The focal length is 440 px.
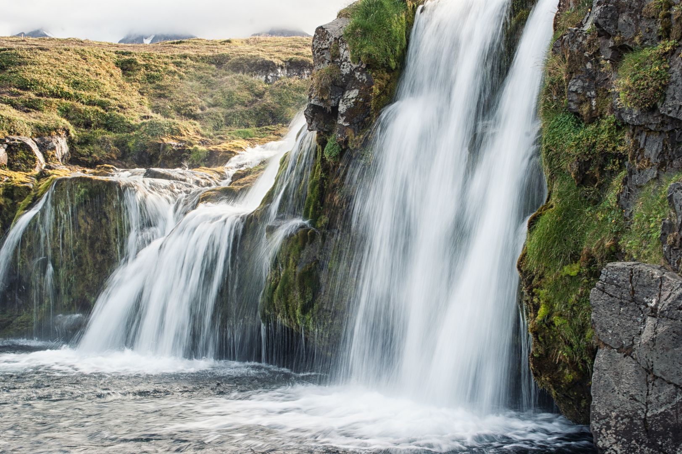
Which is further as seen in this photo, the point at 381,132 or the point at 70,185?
the point at 70,185

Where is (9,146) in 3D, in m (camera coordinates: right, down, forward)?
(-13.67, -3.30, 18.05)

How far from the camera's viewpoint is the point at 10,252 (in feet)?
44.1

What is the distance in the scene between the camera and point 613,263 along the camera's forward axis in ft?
12.5

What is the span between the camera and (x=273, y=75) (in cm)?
3747

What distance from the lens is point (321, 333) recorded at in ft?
27.0

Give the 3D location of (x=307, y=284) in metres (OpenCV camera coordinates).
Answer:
(-0.65, 1.13, 8.62)

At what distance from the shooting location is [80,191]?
13.6 meters

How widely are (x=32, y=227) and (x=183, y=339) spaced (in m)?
7.61

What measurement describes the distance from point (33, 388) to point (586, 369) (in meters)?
8.34

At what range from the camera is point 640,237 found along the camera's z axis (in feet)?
13.0

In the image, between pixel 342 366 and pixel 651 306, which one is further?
pixel 342 366

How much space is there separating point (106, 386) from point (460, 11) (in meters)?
9.65

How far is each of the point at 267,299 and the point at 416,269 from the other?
344cm

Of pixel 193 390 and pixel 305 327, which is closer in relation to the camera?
pixel 193 390

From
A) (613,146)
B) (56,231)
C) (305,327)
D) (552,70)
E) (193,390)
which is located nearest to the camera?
(613,146)

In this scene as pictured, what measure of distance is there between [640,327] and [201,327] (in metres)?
8.32

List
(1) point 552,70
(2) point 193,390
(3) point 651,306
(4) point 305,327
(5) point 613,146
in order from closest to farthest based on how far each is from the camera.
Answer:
(3) point 651,306 < (5) point 613,146 < (1) point 552,70 < (2) point 193,390 < (4) point 305,327

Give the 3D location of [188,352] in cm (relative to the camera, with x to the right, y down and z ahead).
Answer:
(-332, 273, 951)

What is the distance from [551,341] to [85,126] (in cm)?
2835

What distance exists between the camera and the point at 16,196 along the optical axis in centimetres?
1491

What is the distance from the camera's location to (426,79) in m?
8.88

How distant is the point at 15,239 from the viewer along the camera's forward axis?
532 inches
